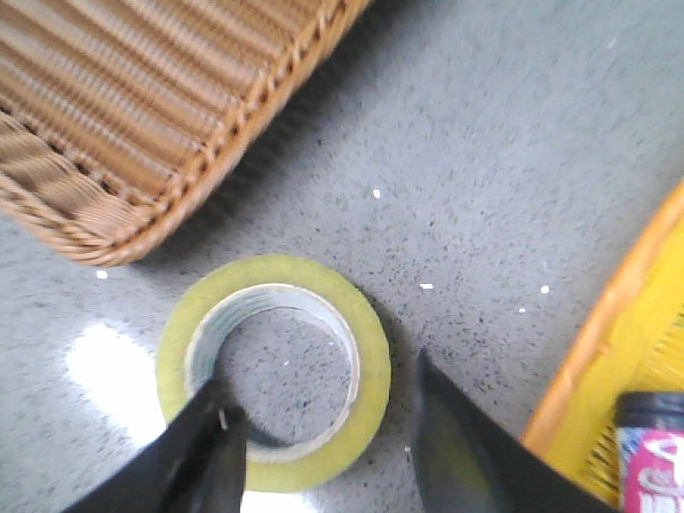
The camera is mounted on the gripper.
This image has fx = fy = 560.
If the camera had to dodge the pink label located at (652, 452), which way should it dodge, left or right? left
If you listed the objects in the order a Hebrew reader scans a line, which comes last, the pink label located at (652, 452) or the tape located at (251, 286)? the tape
